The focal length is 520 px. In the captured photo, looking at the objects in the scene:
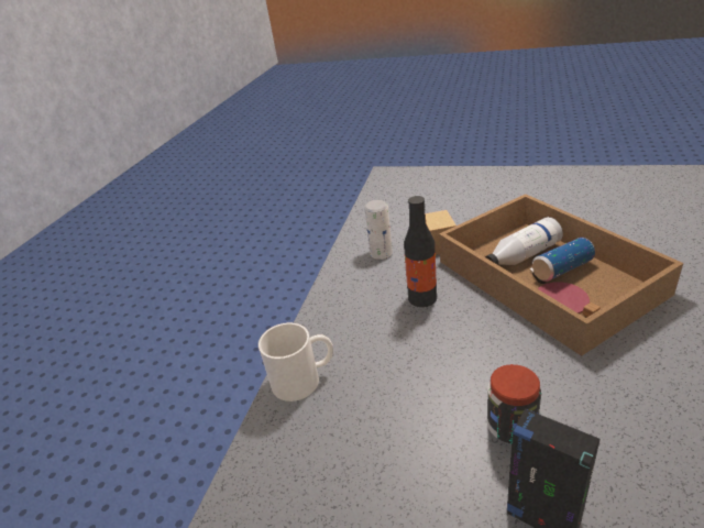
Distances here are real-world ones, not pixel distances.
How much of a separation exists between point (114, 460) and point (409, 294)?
3.710 ft

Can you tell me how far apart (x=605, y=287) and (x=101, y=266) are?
229.1cm

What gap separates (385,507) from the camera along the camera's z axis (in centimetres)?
72.7

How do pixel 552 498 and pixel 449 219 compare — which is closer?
pixel 552 498

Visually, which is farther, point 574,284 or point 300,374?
point 574,284

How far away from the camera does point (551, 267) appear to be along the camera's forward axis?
1026 millimetres

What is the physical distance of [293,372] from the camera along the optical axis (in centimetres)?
86.8

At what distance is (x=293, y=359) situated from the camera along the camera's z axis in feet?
2.80

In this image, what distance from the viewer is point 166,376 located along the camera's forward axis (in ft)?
6.13

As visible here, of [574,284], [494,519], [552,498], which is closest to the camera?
[552,498]

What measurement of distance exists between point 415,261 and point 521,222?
1.319ft

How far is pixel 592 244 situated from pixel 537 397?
468 mm

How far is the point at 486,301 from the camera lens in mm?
1054

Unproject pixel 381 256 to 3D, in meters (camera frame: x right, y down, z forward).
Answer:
(0.067, -0.017, 1.212)

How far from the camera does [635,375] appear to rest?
858mm

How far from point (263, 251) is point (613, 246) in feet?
5.59

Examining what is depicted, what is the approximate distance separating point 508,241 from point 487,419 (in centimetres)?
43.9

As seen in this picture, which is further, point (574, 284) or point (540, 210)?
point (540, 210)

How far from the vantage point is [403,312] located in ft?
3.47

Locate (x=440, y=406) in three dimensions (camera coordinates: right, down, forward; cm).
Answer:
(14.5, 23.3, 85.7)

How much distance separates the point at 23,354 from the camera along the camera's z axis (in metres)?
2.07

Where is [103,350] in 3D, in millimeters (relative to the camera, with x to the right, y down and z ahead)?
(-961, 335, 2033)

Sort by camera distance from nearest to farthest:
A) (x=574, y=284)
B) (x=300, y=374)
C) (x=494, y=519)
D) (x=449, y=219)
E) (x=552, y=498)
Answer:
(x=552, y=498)
(x=494, y=519)
(x=300, y=374)
(x=574, y=284)
(x=449, y=219)
